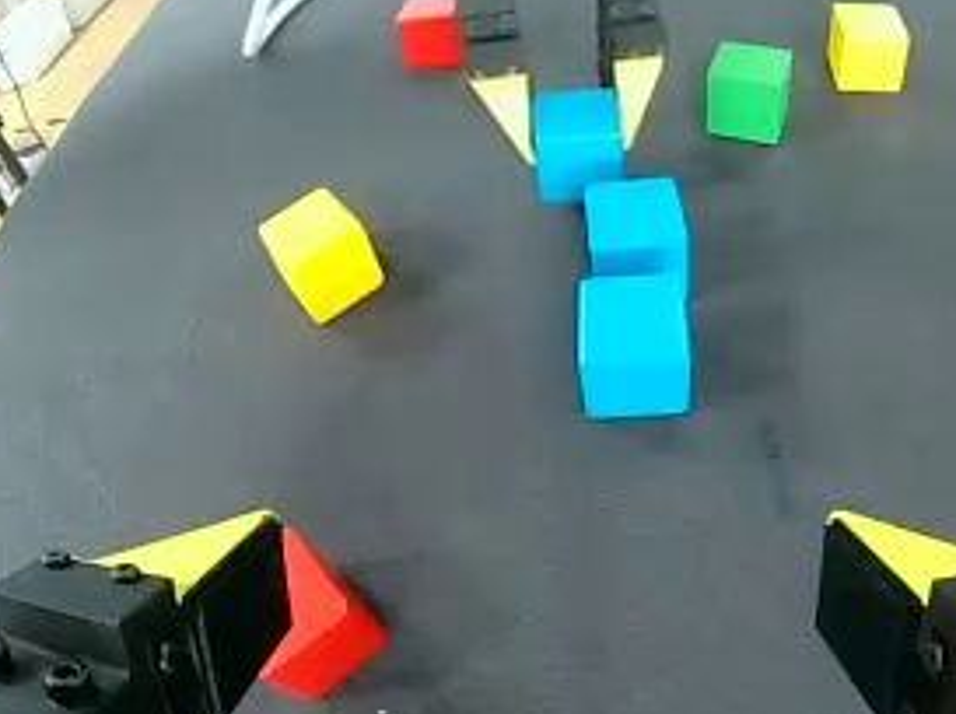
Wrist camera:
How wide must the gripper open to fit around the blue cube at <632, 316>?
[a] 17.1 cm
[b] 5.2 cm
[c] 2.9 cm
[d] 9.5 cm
[c] 2.9 cm

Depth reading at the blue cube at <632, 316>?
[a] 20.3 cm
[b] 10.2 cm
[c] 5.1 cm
[a] 20.3 cm

